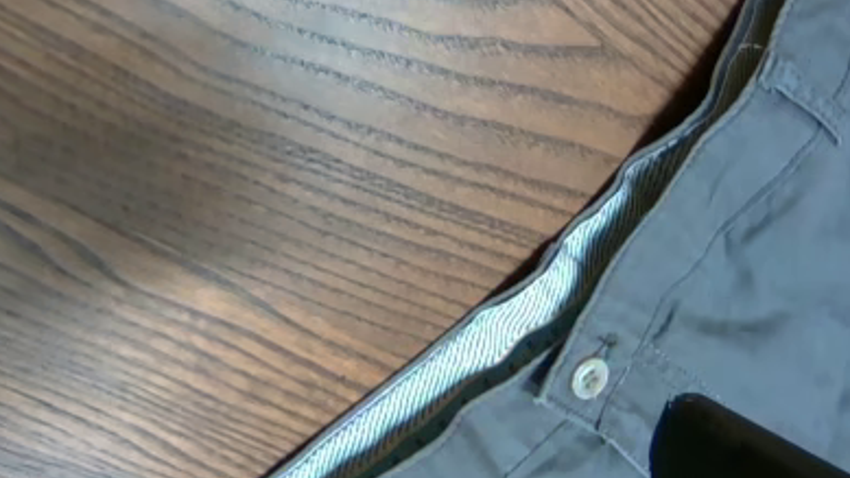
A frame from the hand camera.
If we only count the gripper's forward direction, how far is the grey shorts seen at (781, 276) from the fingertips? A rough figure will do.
15 centimeters.
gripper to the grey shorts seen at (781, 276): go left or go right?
Right.
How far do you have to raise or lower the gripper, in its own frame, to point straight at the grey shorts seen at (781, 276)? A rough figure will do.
Down: 8 centimeters.
